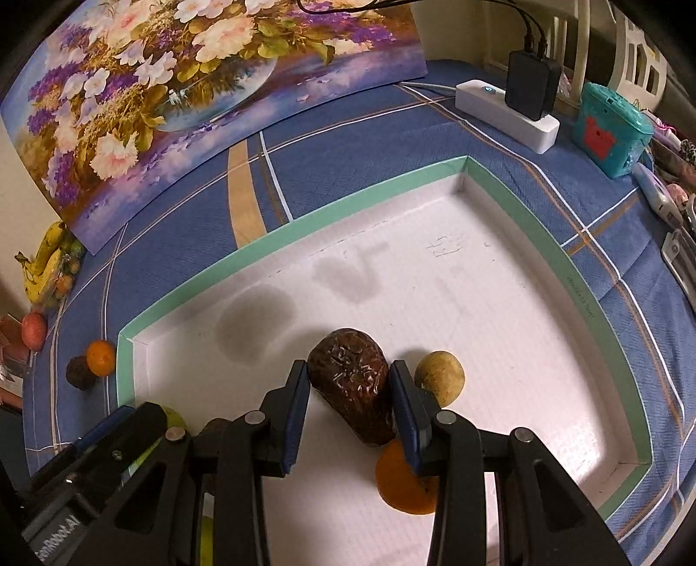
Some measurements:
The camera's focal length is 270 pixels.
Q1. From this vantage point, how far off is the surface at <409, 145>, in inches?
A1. approximately 7.8 in

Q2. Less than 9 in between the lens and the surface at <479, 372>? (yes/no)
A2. yes

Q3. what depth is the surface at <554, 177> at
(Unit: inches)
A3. approximately 6.1 in

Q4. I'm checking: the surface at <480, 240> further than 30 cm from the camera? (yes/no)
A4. no

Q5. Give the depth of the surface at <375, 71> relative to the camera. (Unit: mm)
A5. approximately 248 mm

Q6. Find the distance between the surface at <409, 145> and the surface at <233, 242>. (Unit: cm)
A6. approximately 16.6 cm

